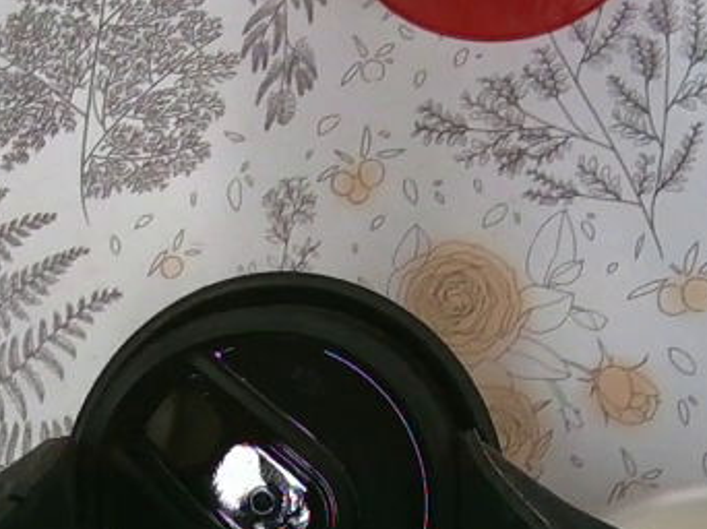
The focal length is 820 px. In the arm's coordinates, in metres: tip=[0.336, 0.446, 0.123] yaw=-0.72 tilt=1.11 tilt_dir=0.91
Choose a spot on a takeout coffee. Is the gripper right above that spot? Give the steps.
Takeout coffee: at (269, 511)
Spot straight below the gripper: (268, 458)
Gap right in the image: about 0.000 m
Gap up in the image: about -0.009 m
Image right, in the arm's axes = (cos(yaw), sin(yaw)) = (cos(-0.72), sin(-0.72)) = (0.752, -0.659)
Image up, in the arm's axes = (-sin(yaw), cos(yaw)) = (0.659, 0.752)
Move = gap right * image right + gap up * image up = 0.000 * (0.752, -0.659) + (-0.009) * (0.659, 0.752) = (-0.006, -0.007) m
New position = tip + move = (0.336, 0.446) + (-0.006, -0.007) = (0.330, 0.439) m
Length of the move = sqrt((-0.006)^2 + (-0.007)^2) = 0.009 m
Lined up (within 0.02 m)? 0.009 < 0.02, so yes
